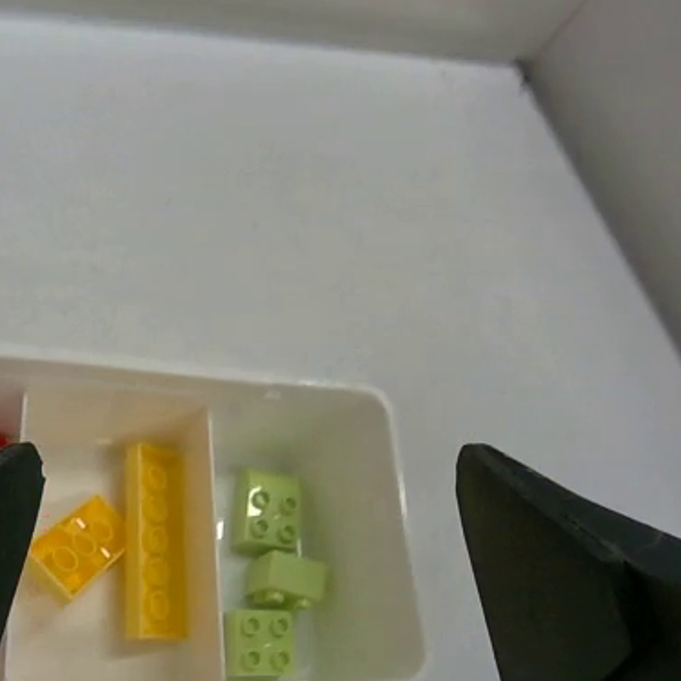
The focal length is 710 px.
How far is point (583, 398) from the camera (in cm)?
56.6
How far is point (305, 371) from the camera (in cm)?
46.8
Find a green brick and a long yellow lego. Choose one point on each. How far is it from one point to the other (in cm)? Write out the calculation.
Green brick: at (284, 580), depth: about 36.8 cm
Long yellow lego: at (155, 485), depth: about 36.5 cm
Offset across the image: about 8.3 cm
Depth offset = 36.8 - 36.5 = 0.3 cm
Total distance = sqrt(offset across the image^2 + depth offset^2) = sqrt(8.3^2 + 0.3^2) = 8.3 cm
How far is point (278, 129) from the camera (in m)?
0.559
